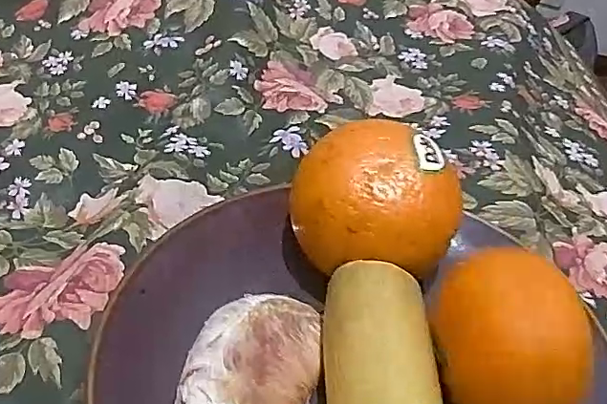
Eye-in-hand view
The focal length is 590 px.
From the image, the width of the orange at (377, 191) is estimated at 6 cm.
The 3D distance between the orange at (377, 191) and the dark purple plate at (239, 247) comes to 6 cm.
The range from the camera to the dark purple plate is 23 cm.
